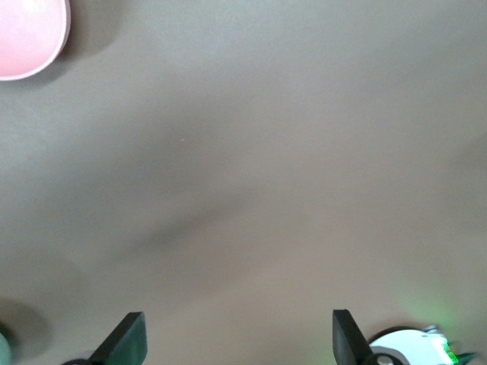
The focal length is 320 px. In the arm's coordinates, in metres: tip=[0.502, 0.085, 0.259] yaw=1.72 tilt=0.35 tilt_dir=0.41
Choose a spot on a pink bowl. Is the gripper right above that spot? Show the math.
Pink bowl: at (26, 37)
Where the gripper would land: (231, 155)
Gap right in the image ~ -0.188 m
Gap up in the image ~ 0.135 m
Image right, in the arm's axes = (cos(yaw), sin(yaw)) = (cos(1.72), sin(1.72)) = (-0.149, 0.989)
Image up, in the arm's axes = (-sin(yaw), cos(yaw)) = (-0.989, -0.149)
Move = gap right * image right + gap up * image up = -0.188 * (-0.149, 0.989) + 0.135 * (-0.989, -0.149) = (-0.106, -0.206) m
New position = tip + move = (0.502, 0.085) + (-0.106, -0.206) = (0.396, -0.121) m
Length of the move = sqrt((-0.106)**2 + (-0.206)**2) = 0.232 m
Lined up (within 0.02 m)? 0.232 >= 0.02, so no
